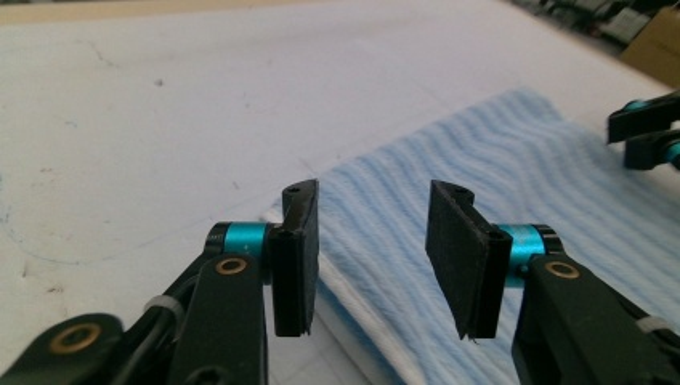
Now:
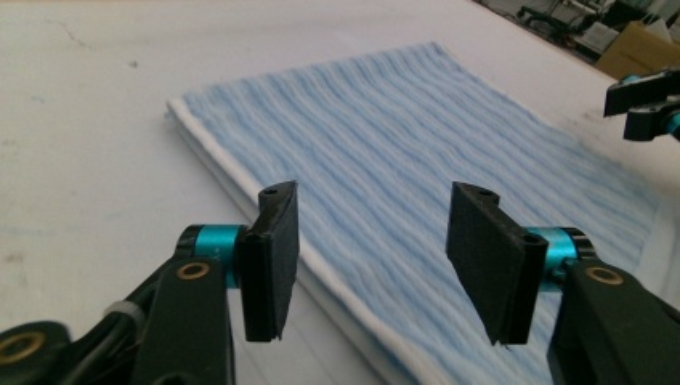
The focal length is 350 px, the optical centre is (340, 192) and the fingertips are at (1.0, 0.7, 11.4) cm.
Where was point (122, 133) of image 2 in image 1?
[151, 158]
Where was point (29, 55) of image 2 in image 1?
[61, 77]
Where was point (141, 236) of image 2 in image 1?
[173, 265]
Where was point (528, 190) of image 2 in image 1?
[537, 200]
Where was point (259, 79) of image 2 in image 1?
[282, 95]
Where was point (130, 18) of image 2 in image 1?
[155, 33]
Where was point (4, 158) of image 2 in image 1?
[41, 186]
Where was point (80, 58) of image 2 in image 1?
[109, 78]
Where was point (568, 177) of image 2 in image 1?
[584, 188]
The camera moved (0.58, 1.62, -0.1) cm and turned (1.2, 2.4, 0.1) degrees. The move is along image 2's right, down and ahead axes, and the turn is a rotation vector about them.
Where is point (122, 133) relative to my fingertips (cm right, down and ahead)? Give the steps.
In image 1: (151, 158)
Lens distortion: small
Corrected for the turn = (151, 158) rotated by (-1.2, -2.4, -0.1) degrees = (132, 165)
Parallax in y = 165 - 133 = 32 px
Pixels from centre = 165 - 192 = -27 px
Depth = (focal length * move down - pixels from centre * move ahead) / parallax = (350 * 1.62 - (-27) * (-0.1)) / 32 = (567 - 2.7) / 32 = 564.3 / 32 = 17.6 cm
Right of the camera = (x - centre x) * depth / focal length = (122 - 340) * 17.6 / 350 = -11.0 cm
Down from the camera = (y - centre y) * depth / focal length = (133 - 192) * 17.6 / 350 = -3.0 cm
From the fingertips = (right, down, depth) - fingertips = (-11.0, -3.0, 17.6) - (1.0, 0.7, 11.4) = (-12.0, -3.7, 6.2) cm
Between the fingers? no
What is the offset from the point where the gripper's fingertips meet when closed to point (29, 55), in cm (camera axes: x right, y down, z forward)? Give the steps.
In image 1: (61, 77)
Lens distortion: small
Corrected for the turn = (61, 77) rotated by (-1.2, -2.4, -0.1) degrees = (38, 82)
Parallax in y = 82 - 55 = 27 px
Pixels from centre = 82 - 192 = -110 px
Depth = (focal length * move down - pixels from centre * move ahead) / parallax = (350 * 1.62 - (-110) * (-0.1)) / 27 = (567 - 11) / 27 = 556 / 27 = 20.6 cm
Right of the camera: about -18.5 cm
Down from the camera: about -8.2 cm
From the fingertips = (right, down, depth) - fingertips = (-18.5, -8.2, 20.6) - (1.0, 0.7, 11.4) = (-19.5, -8.9, 9.2) cm
Between the fingers? no
